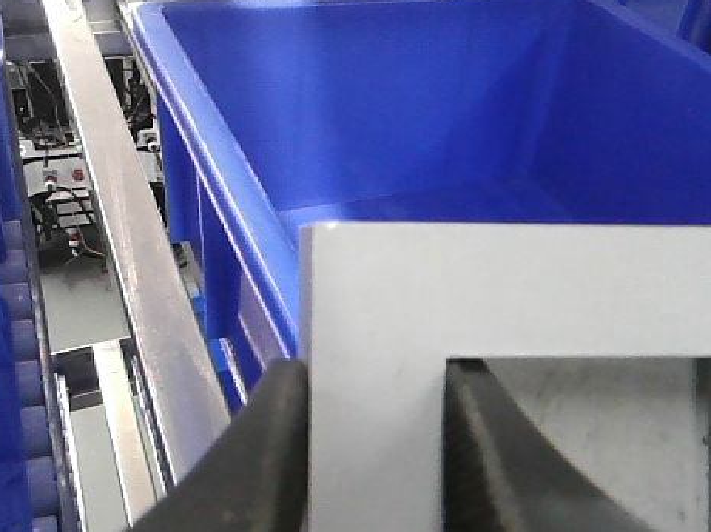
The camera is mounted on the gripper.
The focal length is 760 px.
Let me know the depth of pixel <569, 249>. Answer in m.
0.115 m

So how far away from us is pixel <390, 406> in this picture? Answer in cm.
10.9 cm

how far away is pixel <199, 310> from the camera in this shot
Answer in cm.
49.3 cm

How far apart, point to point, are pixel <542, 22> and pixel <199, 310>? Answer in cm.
34.3 cm

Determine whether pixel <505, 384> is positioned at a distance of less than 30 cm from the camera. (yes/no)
Yes

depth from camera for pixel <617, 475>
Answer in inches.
5.1 in

